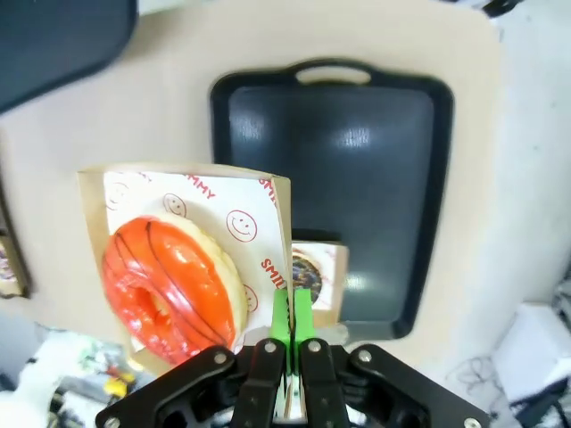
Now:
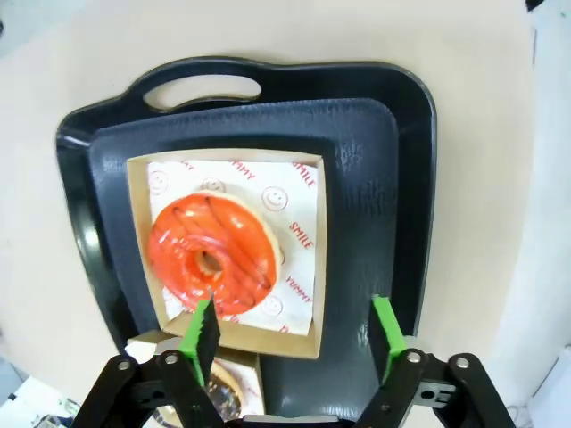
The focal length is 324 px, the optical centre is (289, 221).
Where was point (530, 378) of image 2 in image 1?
[492, 332]
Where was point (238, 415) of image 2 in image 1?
[321, 295]
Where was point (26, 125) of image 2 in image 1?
[153, 78]
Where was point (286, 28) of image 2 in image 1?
[382, 49]
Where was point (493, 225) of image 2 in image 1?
[476, 161]
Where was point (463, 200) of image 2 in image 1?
[461, 147]
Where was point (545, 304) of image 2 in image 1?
[503, 263]
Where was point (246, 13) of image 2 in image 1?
[361, 36]
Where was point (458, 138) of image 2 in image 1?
[460, 115]
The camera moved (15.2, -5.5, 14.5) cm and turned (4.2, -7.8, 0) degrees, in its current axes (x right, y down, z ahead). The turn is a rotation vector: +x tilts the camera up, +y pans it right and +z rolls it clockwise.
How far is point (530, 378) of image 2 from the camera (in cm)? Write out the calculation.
In image 1: (492, 332)
Lens distortion: too large to triangulate
Depth: about 120.9 cm
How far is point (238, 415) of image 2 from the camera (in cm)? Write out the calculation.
In image 1: (321, 295)
Lens distortion: too large to triangulate
Depth: about 27.2 cm
